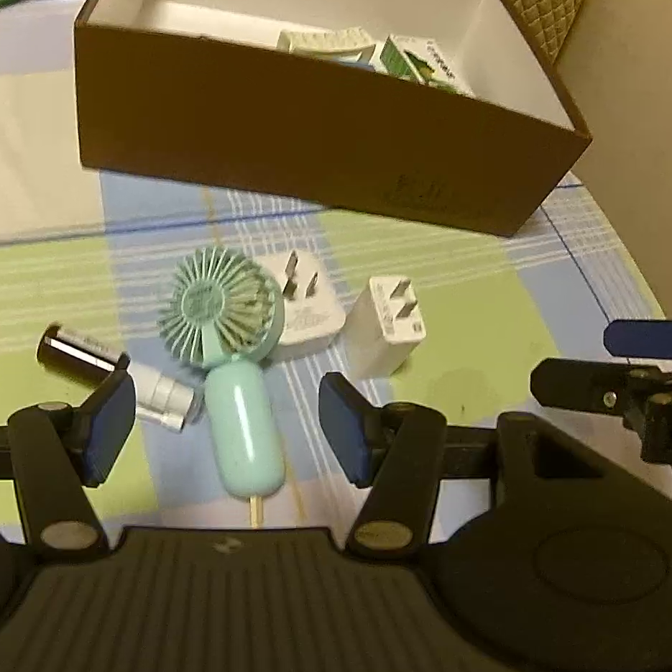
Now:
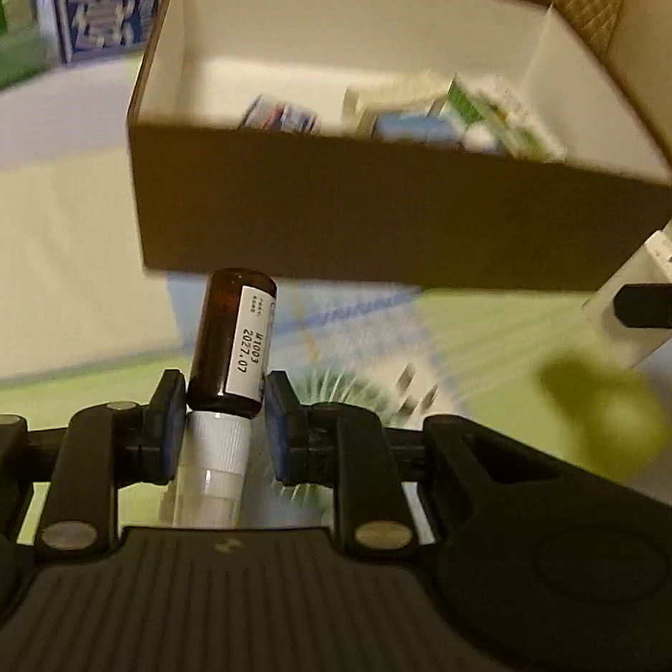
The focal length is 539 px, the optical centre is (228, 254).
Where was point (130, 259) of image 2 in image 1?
[70, 158]
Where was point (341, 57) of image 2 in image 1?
[287, 9]
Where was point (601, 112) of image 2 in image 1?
[519, 74]
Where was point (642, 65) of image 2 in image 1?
[598, 60]
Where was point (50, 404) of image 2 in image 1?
out of view
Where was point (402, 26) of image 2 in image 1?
out of view
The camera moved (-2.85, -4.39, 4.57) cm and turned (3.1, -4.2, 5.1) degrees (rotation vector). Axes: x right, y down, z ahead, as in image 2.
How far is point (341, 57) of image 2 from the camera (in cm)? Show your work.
Match in image 1: (287, 9)
Lens distortion: too large to triangulate
Depth by eye ≈ 46.2 cm
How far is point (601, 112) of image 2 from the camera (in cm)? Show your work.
Match in image 1: (519, 74)
Lens distortion: too large to triangulate
Depth by eye ≈ 33.9 cm
